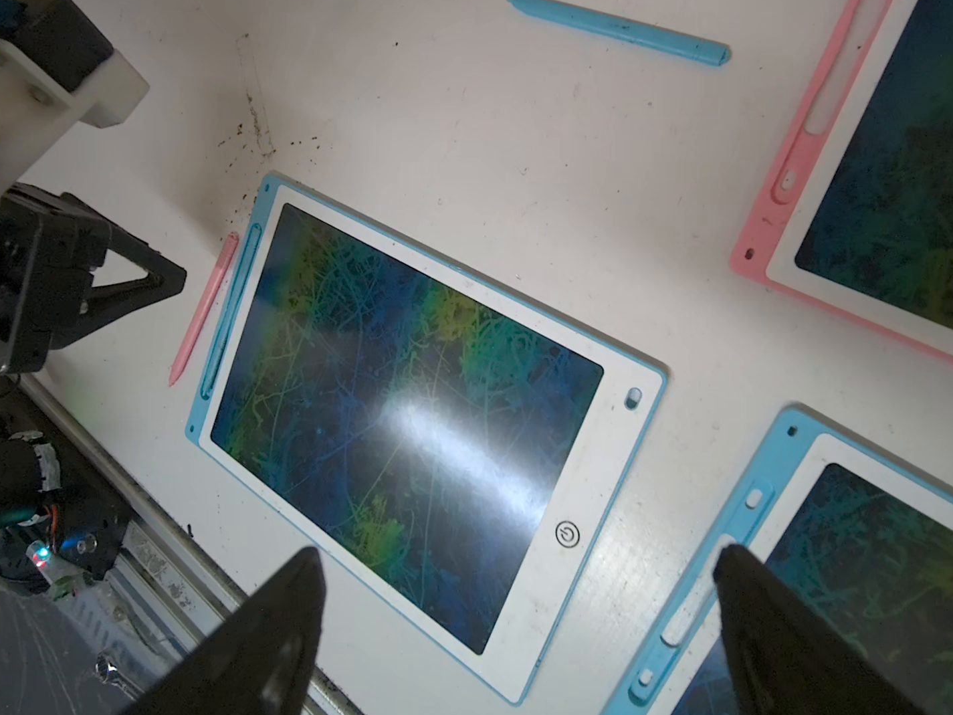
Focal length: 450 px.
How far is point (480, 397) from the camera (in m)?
0.252
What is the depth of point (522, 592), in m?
0.244
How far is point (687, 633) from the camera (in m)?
0.216
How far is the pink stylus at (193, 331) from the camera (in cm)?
33.4
